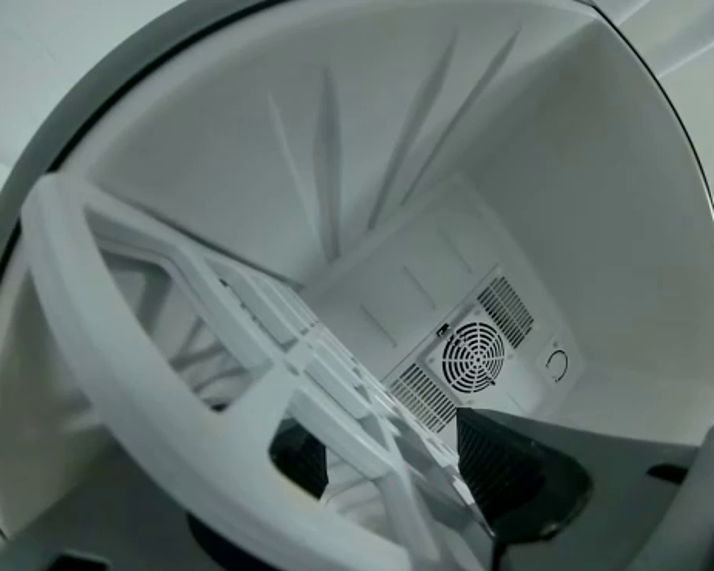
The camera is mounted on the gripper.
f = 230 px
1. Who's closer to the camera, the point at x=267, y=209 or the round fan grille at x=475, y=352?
point at x=267, y=209
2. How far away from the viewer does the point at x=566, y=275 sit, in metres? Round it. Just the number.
0.20
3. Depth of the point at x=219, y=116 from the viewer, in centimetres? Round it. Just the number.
3
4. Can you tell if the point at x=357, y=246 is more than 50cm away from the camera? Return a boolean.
False
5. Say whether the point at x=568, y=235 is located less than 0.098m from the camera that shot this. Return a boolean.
False
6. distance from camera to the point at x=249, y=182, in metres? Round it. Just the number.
0.05
